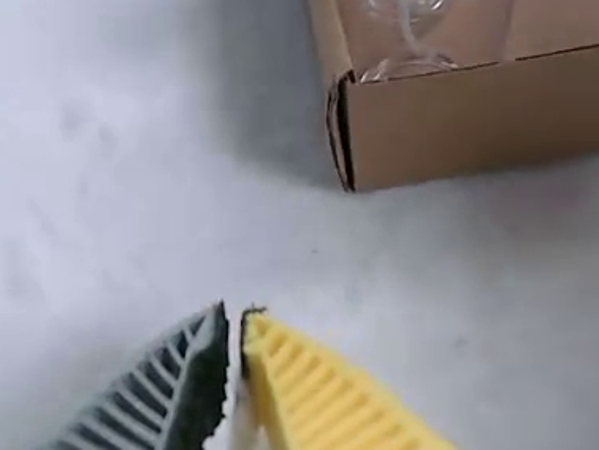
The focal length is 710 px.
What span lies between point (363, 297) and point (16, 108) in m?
0.130

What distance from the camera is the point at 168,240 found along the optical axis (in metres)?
0.208

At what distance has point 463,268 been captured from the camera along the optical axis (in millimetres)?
196

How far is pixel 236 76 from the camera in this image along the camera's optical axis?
8.92 inches

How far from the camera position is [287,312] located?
0.641 ft

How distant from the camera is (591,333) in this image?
0.605 ft

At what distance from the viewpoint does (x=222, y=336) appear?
123mm

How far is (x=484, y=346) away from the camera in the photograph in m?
0.186

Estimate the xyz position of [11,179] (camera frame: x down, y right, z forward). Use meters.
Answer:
(-0.014, -0.090, 0.222)

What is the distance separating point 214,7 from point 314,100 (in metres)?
0.053

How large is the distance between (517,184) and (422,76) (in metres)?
0.054

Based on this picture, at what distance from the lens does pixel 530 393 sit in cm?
18.0

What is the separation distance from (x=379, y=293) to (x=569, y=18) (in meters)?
0.116

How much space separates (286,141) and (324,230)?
0.031 meters

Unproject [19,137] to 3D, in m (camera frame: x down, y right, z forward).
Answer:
(-0.028, -0.090, 0.227)

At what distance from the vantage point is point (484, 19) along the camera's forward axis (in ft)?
0.759

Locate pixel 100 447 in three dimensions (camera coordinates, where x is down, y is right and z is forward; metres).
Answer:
(0.029, -0.026, 0.095)

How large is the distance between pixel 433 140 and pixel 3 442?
0.138 metres
